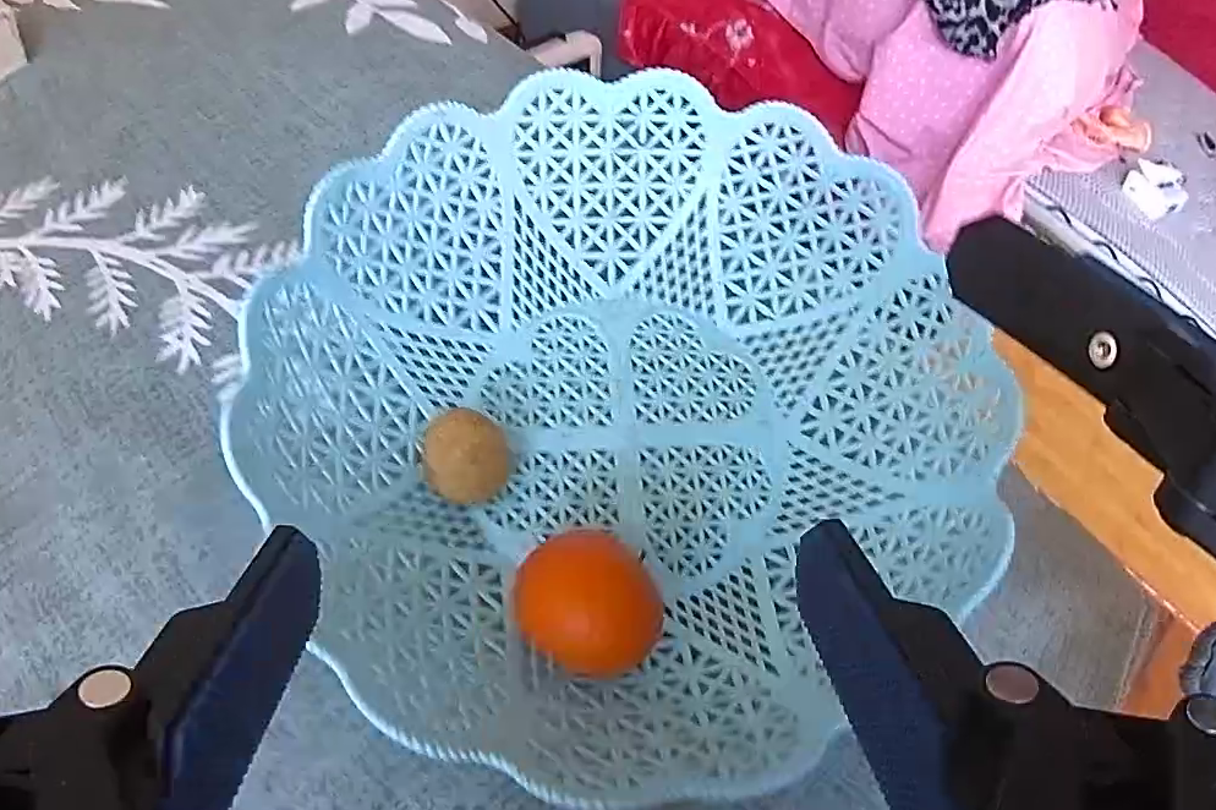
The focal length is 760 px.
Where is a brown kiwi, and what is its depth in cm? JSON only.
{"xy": [465, 457], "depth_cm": 21.3}
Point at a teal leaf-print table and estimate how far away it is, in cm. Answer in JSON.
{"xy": [102, 383], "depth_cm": 22.9}
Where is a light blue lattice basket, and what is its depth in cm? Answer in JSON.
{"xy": [689, 212], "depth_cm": 26.9}
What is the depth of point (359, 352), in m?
0.228
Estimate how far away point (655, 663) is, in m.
0.185
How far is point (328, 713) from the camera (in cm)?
17.5
